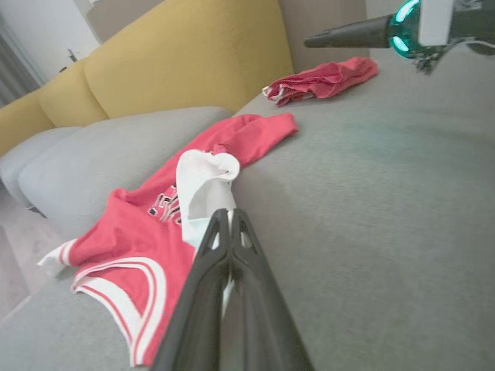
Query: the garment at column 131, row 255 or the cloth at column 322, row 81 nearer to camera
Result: the garment
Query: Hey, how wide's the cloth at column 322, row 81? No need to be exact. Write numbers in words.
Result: fifty-two millimetres
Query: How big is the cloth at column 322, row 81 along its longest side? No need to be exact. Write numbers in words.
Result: two hundred sixteen millimetres
